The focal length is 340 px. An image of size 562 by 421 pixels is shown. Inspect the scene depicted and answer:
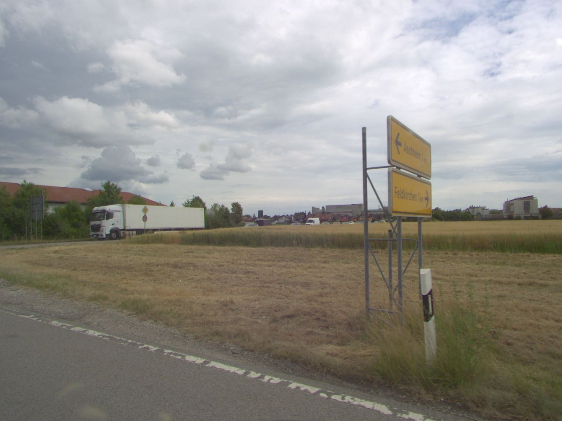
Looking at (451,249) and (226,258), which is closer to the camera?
(226,258)

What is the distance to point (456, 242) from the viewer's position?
59.1 ft

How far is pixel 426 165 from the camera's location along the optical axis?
5.65 metres

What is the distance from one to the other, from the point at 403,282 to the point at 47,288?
875 cm

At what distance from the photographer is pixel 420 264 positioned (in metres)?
12.3

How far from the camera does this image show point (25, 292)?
26.0ft

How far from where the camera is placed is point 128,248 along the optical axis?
21133 millimetres

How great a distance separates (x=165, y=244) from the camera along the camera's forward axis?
2439cm

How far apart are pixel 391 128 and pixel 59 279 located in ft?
31.6

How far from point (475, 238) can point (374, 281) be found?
36.2 feet

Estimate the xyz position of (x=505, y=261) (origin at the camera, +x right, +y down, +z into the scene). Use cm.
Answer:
(865, 188, 1303)

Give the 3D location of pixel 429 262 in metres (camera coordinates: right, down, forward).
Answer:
(5.55, 1.87, 12.74)

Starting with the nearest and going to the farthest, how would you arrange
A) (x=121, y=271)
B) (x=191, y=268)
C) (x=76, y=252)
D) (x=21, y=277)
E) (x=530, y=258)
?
(x=21, y=277) < (x=121, y=271) < (x=191, y=268) < (x=530, y=258) < (x=76, y=252)

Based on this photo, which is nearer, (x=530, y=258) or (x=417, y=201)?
(x=417, y=201)

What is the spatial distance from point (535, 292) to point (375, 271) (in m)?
4.22

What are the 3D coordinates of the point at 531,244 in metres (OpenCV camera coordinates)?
(12.10, 1.56, 16.29)

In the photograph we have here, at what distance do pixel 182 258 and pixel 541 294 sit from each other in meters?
13.6

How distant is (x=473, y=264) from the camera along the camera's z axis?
12633 millimetres

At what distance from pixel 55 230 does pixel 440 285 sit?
4827 cm

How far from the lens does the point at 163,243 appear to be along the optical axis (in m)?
25.0

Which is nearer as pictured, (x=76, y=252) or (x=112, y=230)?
(x=76, y=252)

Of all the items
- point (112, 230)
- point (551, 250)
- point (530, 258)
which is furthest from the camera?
point (112, 230)

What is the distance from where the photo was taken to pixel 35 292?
7.84 metres
